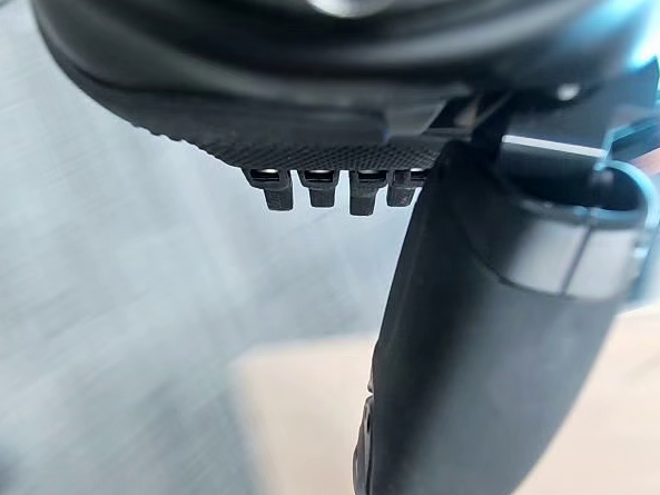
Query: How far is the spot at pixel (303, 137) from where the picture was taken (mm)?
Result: Looks like 60 millimeters.
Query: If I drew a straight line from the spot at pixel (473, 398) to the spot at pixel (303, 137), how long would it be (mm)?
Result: Roughly 53 millimeters.
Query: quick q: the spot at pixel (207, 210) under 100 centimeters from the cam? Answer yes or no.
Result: Yes
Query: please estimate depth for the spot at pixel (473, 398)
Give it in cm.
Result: Somewhere near 5.4 centimeters.
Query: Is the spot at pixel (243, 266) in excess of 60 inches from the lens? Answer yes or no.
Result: No
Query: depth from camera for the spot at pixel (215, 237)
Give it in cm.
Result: Around 69.6 centimeters.
